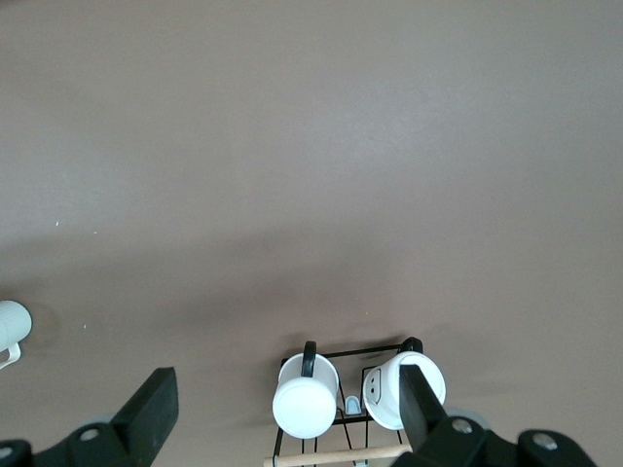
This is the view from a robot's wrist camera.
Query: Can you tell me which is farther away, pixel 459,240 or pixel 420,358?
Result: pixel 459,240
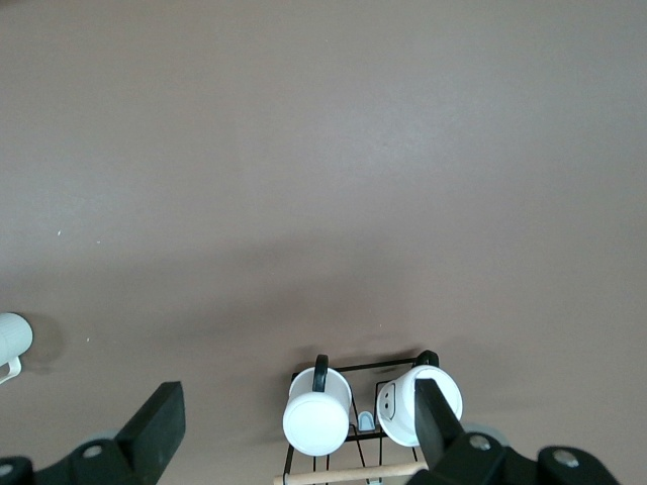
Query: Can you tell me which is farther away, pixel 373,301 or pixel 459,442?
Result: pixel 373,301
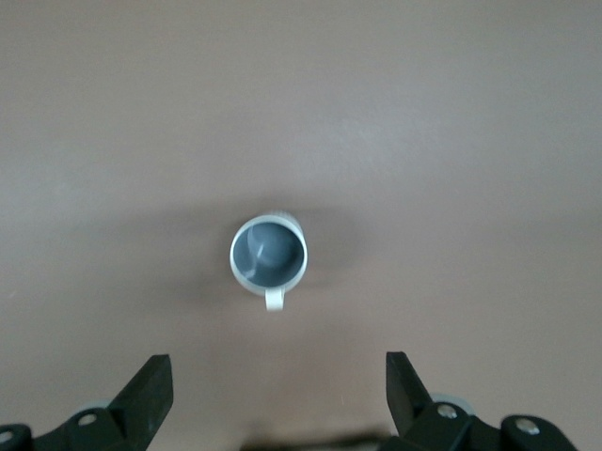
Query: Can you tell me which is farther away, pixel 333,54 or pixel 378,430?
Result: pixel 378,430
